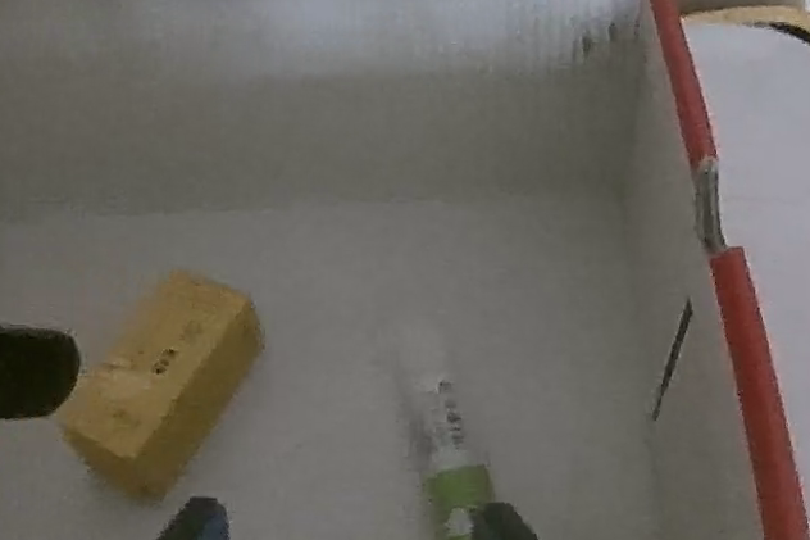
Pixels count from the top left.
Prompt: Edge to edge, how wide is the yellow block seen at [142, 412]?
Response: around 1.6 inches

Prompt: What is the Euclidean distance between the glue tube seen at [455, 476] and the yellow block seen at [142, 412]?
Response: around 3.9 inches

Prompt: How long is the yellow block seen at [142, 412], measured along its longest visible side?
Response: around 2.9 inches

